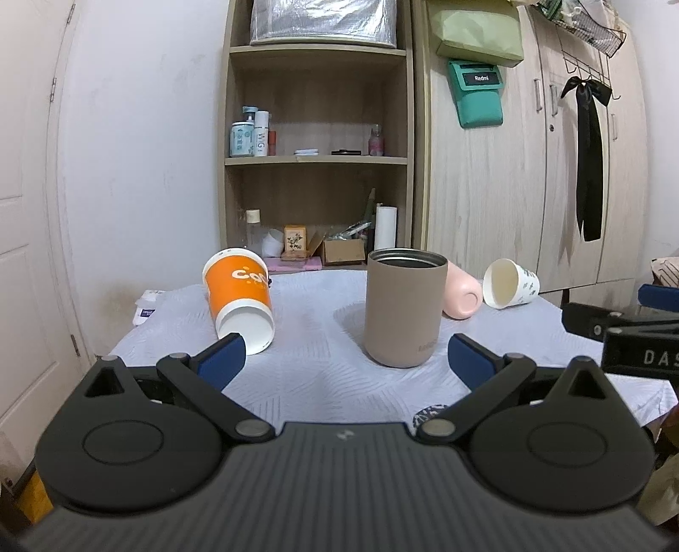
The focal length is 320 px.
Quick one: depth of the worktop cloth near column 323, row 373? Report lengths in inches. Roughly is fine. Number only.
11
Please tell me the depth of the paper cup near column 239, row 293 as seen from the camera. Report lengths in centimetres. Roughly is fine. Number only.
31
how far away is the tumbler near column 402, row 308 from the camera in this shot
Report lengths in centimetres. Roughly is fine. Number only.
27
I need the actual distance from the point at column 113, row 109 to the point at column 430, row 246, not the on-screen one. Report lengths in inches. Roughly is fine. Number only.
51
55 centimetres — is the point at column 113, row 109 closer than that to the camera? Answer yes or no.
no
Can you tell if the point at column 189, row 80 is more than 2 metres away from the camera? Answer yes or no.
no
